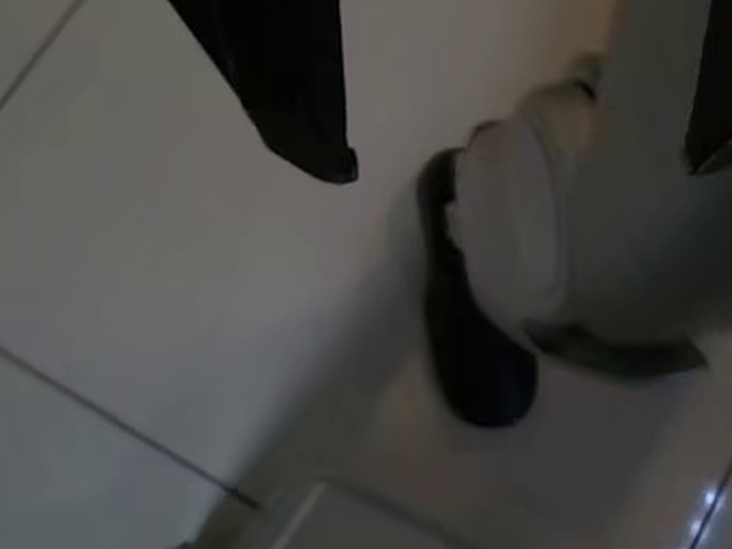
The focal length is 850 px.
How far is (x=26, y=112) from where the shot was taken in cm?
58.8

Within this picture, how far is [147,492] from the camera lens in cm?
56.8

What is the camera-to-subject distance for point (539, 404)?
0.586m

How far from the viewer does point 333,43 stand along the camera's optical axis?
0.332ft

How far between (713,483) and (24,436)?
18.40 inches

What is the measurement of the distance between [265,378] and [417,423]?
4.22 inches

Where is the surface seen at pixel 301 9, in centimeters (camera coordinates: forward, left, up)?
(8.4, 0.6, 2.6)

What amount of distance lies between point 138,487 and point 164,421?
0.148ft

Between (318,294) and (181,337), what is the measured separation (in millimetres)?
95

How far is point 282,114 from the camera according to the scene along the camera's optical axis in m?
0.093

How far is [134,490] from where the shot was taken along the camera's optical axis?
56.8 centimetres

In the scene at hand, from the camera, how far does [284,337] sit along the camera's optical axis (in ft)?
1.901

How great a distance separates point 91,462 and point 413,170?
28.9cm

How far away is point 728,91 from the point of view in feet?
0.319

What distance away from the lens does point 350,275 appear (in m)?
0.585

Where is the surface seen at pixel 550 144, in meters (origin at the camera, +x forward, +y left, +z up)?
(0.258, -0.057, 0.040)

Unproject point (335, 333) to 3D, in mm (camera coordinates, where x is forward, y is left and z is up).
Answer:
(582, 19, -40)
